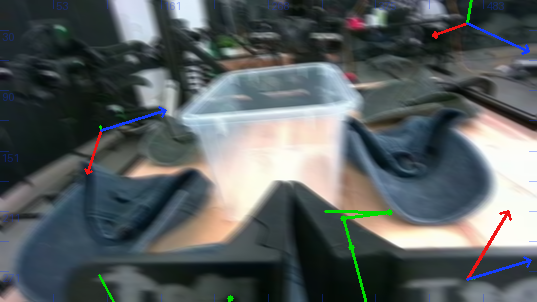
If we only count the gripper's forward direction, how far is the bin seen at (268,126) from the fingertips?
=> 6.8 inches.
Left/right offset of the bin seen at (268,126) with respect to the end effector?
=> Left 0.4 inches.
